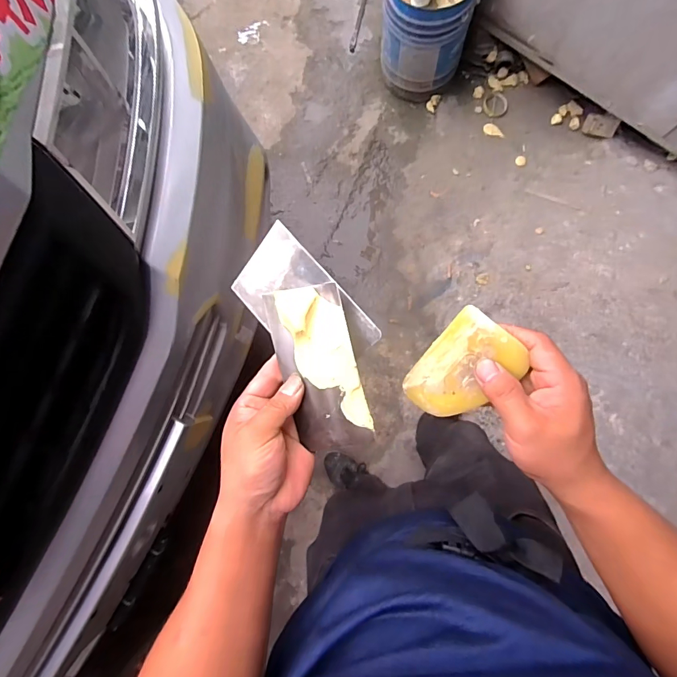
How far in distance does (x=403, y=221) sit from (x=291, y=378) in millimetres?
1163

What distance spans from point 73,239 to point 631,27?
138.7 cm

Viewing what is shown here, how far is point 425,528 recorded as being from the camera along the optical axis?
38.1cm

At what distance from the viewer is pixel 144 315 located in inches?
21.83

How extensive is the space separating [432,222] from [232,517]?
1.27 metres

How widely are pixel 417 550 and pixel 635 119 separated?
1.47 meters

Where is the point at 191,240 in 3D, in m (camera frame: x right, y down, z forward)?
(-0.212, -0.142, 0.577)

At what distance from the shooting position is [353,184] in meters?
1.41

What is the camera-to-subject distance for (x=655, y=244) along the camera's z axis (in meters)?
1.23

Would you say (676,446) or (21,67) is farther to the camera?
(676,446)

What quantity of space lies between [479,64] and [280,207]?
0.86 meters

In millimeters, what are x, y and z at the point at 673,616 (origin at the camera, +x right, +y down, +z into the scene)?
(228, 189, 271)

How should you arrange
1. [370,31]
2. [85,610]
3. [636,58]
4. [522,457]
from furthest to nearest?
[370,31]
[636,58]
[85,610]
[522,457]

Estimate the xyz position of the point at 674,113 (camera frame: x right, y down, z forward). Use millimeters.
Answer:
(948, -635, 1126)

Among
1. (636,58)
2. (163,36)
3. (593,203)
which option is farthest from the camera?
(593,203)

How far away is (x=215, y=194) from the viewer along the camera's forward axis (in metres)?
0.62

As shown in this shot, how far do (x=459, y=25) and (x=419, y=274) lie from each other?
2.319 feet

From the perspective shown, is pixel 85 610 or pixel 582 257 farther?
pixel 582 257

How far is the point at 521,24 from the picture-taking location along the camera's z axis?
3.980ft

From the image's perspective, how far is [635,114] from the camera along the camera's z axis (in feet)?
3.95

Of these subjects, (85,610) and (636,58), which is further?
(636,58)

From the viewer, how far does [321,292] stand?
316 millimetres

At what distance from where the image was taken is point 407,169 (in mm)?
1398
